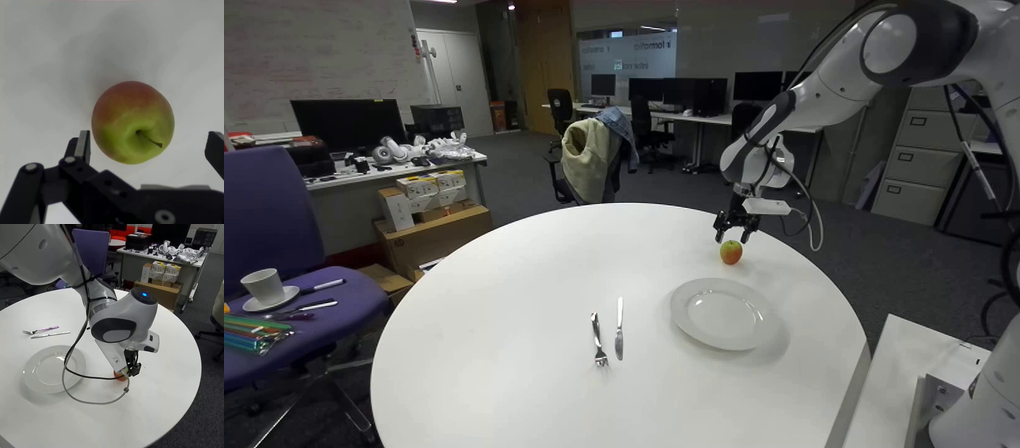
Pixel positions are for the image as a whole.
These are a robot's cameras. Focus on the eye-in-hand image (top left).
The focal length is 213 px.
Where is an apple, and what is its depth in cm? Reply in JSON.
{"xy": [131, 121], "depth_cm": 14.7}
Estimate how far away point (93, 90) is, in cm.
19.9
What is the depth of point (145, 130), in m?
0.154
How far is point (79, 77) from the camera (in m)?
0.192
